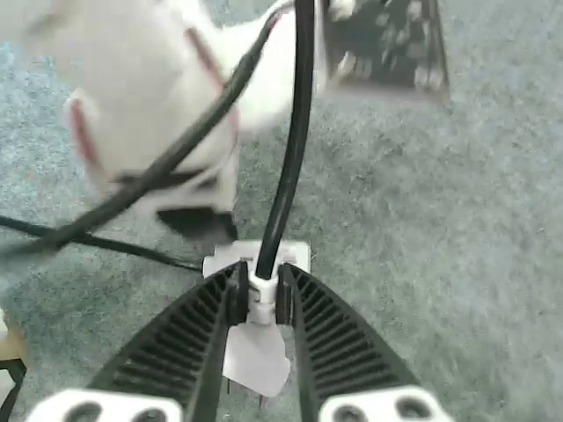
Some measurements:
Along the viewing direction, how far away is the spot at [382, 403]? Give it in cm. 7.2 cm
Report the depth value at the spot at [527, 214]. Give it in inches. 9.9 in
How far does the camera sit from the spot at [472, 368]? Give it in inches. 8.6 in
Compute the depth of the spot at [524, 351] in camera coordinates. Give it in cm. 22.4 cm
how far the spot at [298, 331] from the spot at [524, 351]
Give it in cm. 18.7 cm
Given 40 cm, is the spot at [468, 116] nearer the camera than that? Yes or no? Yes
